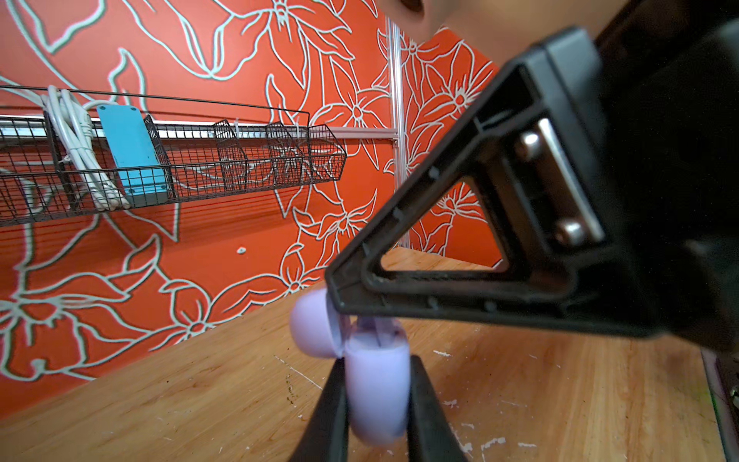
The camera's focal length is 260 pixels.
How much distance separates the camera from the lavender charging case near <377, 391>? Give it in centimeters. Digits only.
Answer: 7.1
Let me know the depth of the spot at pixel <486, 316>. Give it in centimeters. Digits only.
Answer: 6.7
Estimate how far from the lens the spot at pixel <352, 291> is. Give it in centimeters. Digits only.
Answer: 8.2
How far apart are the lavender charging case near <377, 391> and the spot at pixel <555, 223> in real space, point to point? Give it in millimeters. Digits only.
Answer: 62
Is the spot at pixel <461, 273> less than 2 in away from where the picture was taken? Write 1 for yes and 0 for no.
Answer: 0
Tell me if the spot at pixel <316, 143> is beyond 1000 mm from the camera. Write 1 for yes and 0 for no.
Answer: 0
